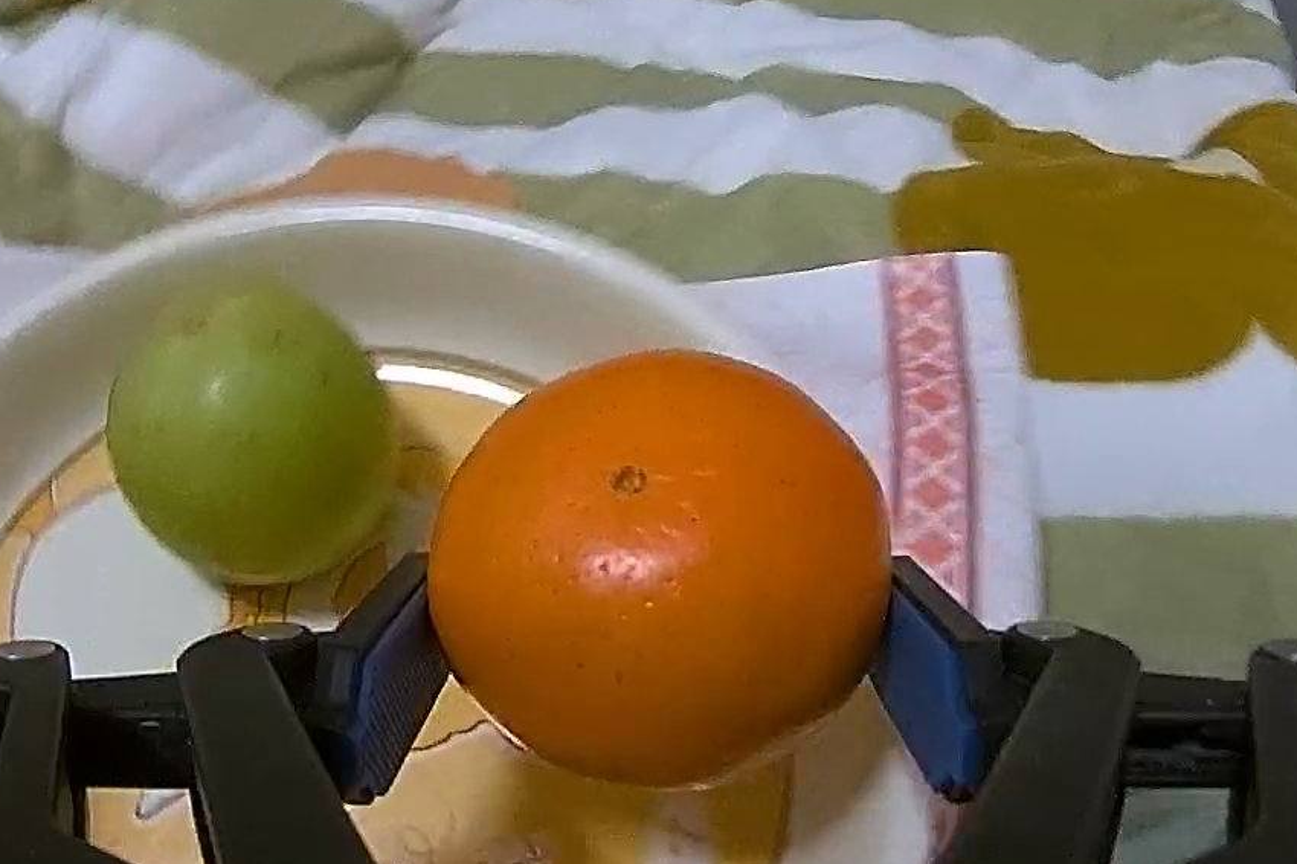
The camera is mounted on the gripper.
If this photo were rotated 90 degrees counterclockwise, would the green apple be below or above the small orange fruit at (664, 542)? below
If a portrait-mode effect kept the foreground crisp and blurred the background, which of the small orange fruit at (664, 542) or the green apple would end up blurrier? the green apple
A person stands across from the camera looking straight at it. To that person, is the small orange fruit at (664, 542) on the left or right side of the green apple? left
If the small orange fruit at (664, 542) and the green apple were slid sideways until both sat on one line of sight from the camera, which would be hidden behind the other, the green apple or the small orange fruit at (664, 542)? the green apple
